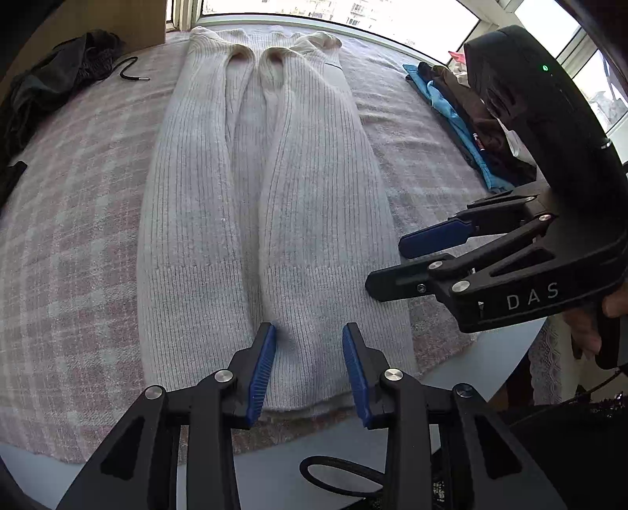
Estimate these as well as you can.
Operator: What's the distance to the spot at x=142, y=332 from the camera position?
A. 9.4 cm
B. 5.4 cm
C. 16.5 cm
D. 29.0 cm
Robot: A.
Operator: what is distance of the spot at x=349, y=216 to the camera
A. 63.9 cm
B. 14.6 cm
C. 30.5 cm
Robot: B.
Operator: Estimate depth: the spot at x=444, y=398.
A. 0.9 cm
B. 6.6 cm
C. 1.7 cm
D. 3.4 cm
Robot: B.
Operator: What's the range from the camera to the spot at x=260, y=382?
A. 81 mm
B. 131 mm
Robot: A.
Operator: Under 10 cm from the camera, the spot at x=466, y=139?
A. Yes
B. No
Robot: B.
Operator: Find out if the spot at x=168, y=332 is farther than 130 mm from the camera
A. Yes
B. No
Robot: B.
